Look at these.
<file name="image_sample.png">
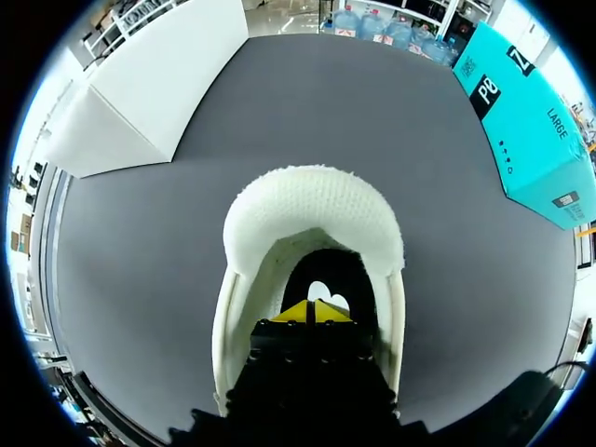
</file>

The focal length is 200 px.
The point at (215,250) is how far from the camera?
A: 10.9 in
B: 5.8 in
B
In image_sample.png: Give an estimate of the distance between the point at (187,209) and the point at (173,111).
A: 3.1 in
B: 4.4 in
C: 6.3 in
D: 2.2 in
B
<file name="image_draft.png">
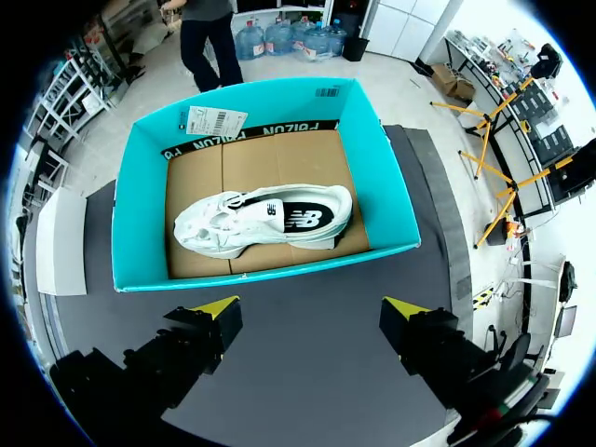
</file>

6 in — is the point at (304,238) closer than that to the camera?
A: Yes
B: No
B
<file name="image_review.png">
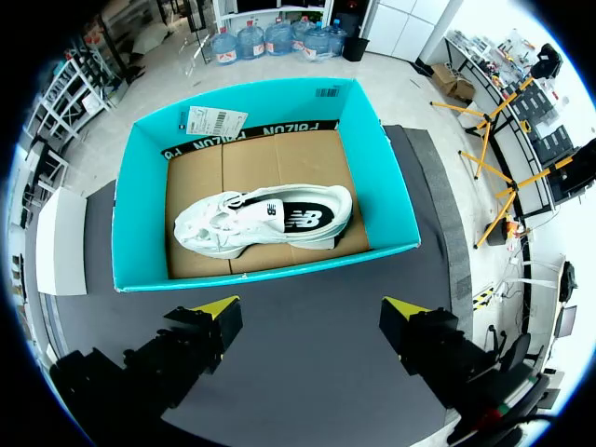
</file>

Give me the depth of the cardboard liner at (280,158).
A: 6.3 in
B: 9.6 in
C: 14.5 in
C
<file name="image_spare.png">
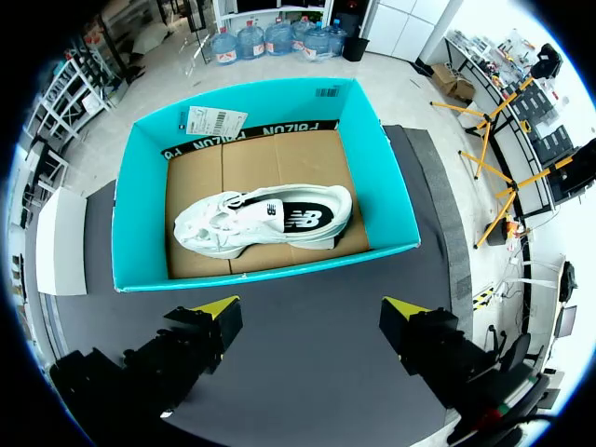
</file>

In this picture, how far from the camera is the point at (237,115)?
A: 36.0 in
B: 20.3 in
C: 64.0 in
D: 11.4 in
D
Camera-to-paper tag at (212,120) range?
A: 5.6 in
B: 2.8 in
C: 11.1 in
C
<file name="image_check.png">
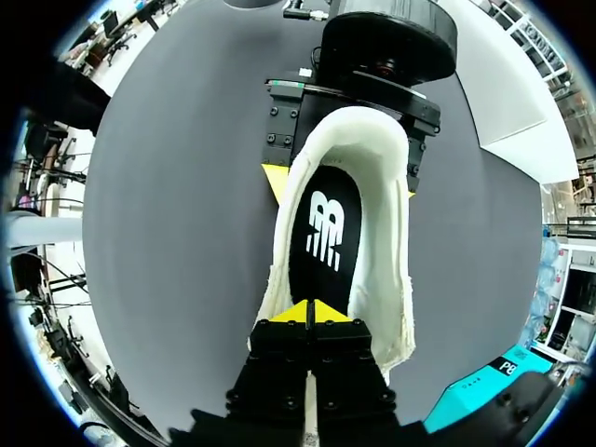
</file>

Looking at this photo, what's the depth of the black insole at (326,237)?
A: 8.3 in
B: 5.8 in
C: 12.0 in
B
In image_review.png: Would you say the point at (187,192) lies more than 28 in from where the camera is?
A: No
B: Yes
A
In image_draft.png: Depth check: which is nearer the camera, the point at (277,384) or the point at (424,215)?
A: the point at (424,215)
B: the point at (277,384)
B
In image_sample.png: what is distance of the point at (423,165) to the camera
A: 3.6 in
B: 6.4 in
B
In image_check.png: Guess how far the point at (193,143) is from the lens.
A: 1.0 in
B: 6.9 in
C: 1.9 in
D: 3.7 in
B
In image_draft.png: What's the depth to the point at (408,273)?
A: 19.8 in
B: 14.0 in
B
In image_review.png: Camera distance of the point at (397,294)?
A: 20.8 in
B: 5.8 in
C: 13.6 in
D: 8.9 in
C
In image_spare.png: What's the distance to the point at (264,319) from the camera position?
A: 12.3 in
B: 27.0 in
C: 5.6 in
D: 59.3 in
A
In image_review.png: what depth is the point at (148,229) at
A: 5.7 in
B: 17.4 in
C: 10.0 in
C
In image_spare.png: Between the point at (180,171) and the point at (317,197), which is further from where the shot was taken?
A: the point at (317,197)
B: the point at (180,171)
B
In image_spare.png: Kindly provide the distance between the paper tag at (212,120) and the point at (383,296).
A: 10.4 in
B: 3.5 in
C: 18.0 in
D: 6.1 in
C
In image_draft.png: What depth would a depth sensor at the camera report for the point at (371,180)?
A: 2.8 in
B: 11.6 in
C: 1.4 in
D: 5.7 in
B
